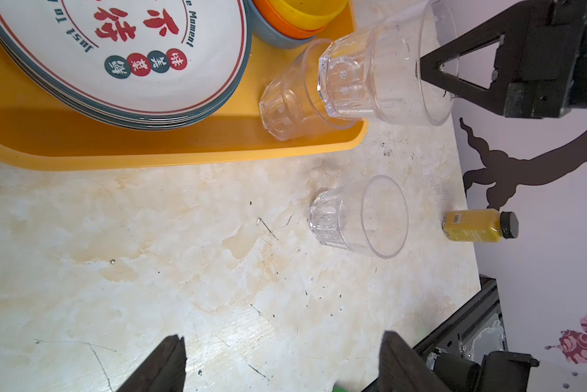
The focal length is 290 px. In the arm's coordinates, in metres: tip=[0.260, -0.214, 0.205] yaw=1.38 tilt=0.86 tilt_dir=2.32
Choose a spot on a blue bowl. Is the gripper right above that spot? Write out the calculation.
Blue bowl: at (267, 34)
Where the gripper would land: (146, 286)
Error right in the picture ≈ 0.093 m
Error up in the picture ≈ 0.239 m
Picture right, in the arm's axes = (cos(yaw), sin(yaw)) = (cos(1.38), sin(1.38)) = (0.190, 0.982)
Picture up, in the arm's axes = (-sin(yaw), cos(yaw)) = (-0.982, 0.190)
Move = error right × picture right + error up × picture up = 0.093 × (0.190, 0.982) + 0.239 × (-0.982, 0.190) = (-0.217, 0.137) m
Target = tip + move = (0.260, -0.214) + (-0.217, 0.137) = (0.043, -0.077) m
Distance to move = √((-0.217)² + 0.137²) = 0.257 m
Lined up (within 0.02 m)? 0.257 ≥ 0.02, so no
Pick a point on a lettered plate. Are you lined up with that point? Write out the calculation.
Lettered plate: at (119, 18)
Where the gripper would land: (146, 286)
Error right in the picture ≈ -0.043 m
Error up in the picture ≈ 0.202 m
Picture right, in the arm's axes = (cos(yaw), sin(yaw)) = (cos(1.38), sin(1.38)) = (0.190, 0.982)
Picture up, in the arm's axes = (-sin(yaw), cos(yaw)) = (-0.982, 0.190)
Move = error right × picture right + error up × picture up = -0.043 × (0.190, 0.982) + 0.202 × (-0.982, 0.190) = (-0.207, -0.004) m
Target = tip + move = (0.260, -0.214) + (-0.207, -0.004) = (0.053, -0.218) m
Distance to move = √((-0.207)² + (-0.004)²) = 0.207 m
Lined up (within 0.02 m)? 0.207 ≥ 0.02, so no
